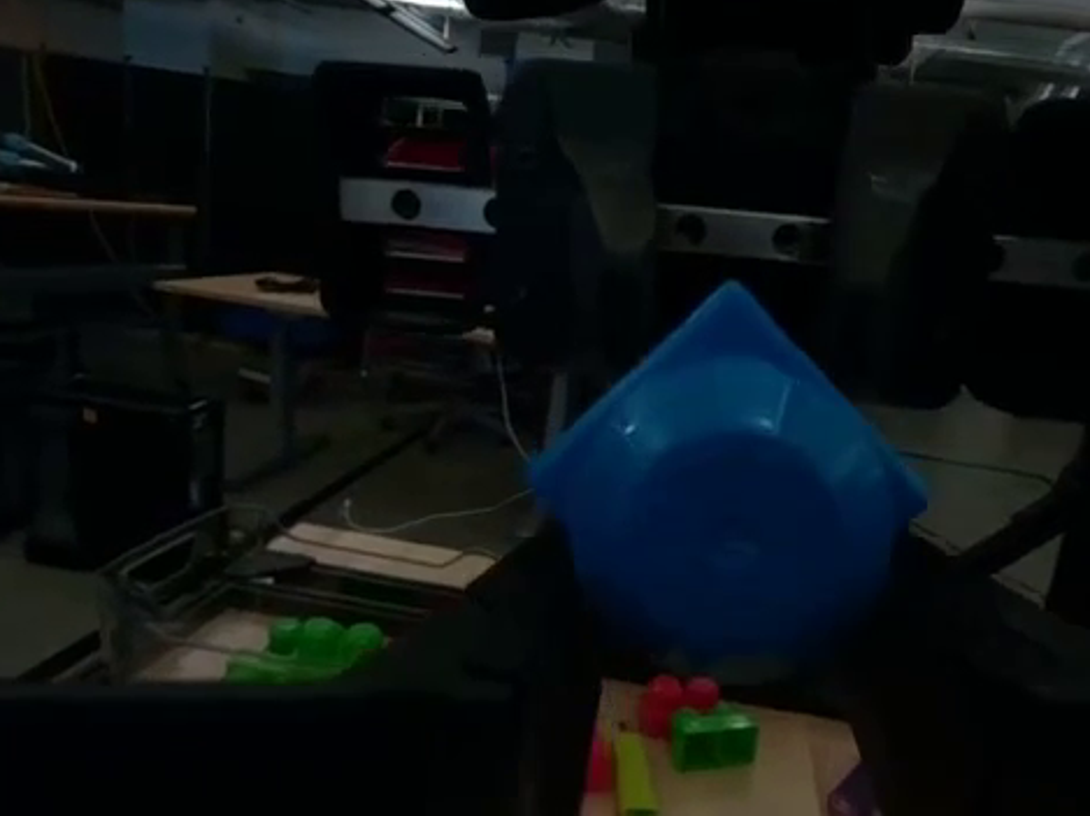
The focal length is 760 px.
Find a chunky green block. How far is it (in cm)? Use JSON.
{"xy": [712, 738], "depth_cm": 56.3}
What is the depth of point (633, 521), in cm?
7.7
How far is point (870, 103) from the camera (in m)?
0.135
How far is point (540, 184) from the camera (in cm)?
14.1
